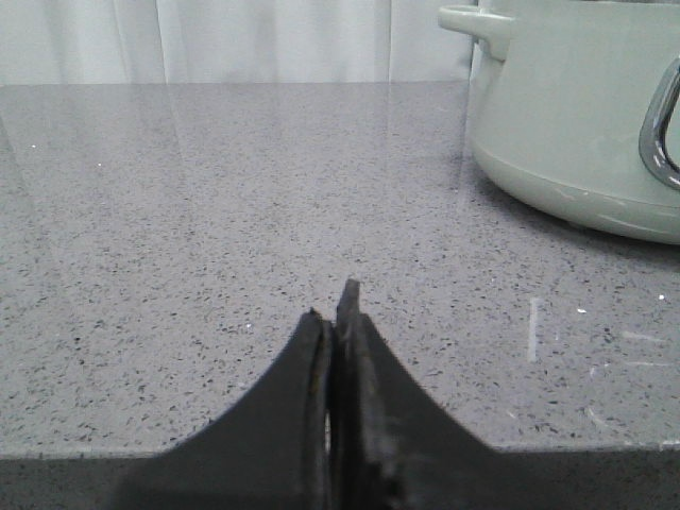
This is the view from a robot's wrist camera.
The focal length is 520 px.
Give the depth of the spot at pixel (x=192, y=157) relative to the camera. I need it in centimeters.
Maybe 46 cm.
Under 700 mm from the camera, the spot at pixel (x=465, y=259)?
Yep
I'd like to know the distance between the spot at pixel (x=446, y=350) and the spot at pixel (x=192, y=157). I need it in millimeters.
318 mm or so.
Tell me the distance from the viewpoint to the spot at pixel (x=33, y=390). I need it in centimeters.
Approximately 21 cm.
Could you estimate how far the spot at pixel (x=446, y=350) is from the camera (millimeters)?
Around 226 mm.
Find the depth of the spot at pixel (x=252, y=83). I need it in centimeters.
Close to 76 cm.
